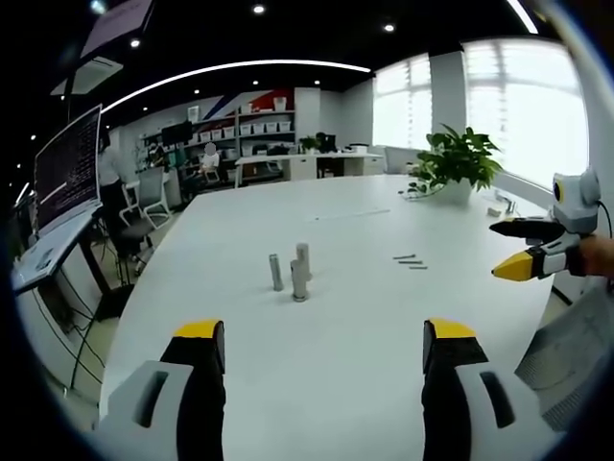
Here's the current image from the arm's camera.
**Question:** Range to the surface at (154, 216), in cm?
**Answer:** 149.2 cm

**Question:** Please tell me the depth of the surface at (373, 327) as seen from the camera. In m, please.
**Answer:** 0.248 m

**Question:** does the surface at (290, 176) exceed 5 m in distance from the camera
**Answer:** no

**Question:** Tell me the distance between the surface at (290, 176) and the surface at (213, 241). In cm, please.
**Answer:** 279.4 cm

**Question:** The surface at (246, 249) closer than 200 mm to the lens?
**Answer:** no

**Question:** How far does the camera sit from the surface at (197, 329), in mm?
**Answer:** 84 mm

